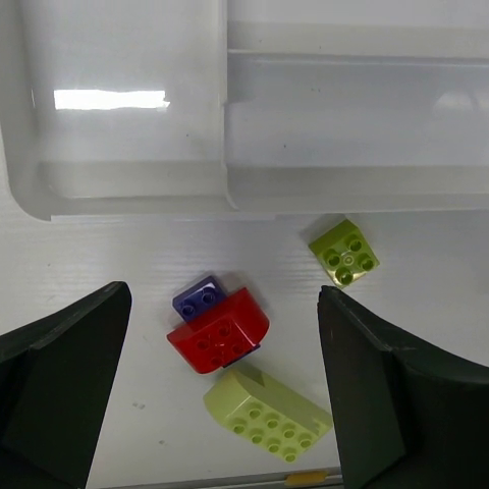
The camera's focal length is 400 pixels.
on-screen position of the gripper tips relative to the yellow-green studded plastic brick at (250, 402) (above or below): above
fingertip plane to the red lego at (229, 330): 3.7 cm
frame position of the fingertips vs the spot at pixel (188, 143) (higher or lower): lower
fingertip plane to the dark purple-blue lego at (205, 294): 5.9 cm
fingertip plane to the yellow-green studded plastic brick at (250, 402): 0.6 cm
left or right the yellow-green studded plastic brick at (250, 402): right
